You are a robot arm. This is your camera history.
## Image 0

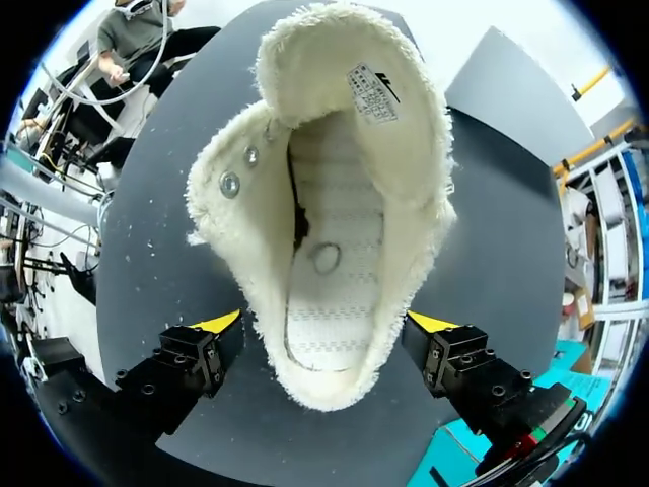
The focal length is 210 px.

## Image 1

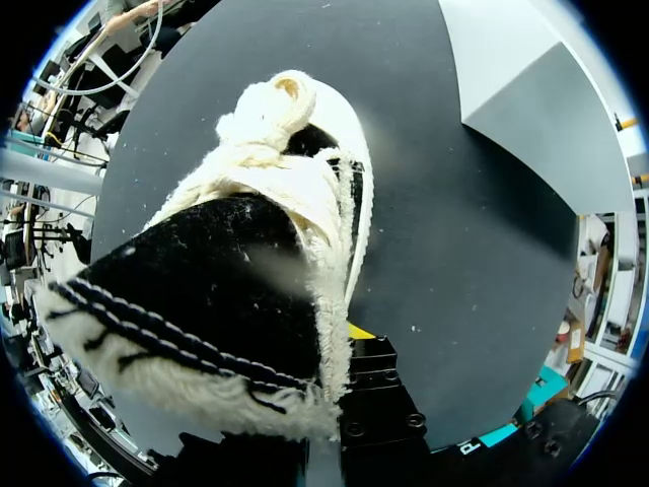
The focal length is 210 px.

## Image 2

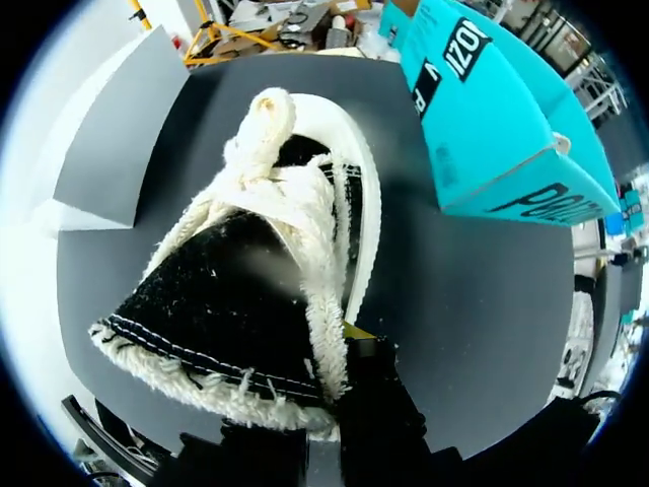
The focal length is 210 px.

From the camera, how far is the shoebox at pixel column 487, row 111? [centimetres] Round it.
around 11 cm
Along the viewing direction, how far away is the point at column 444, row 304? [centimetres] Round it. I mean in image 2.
around 20 cm
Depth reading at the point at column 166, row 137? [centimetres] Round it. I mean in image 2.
around 22 cm
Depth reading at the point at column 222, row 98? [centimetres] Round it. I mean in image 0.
around 18 cm
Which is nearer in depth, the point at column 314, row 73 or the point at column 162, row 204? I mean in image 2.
the point at column 162, row 204
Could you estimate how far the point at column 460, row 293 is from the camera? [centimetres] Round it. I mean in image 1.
around 15 cm
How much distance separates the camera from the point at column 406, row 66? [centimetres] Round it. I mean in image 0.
around 5 cm
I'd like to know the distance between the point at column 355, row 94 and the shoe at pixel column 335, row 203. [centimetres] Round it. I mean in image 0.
around 10 cm
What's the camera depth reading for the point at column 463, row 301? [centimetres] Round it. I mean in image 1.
around 15 cm
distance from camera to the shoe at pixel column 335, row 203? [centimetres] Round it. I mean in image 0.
around 17 cm
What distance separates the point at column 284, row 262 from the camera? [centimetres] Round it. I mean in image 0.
around 14 cm
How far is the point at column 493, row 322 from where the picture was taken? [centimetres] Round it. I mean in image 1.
around 15 cm
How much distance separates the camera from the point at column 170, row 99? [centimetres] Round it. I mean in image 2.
around 22 cm
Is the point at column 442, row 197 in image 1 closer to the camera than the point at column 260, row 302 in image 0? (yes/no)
no
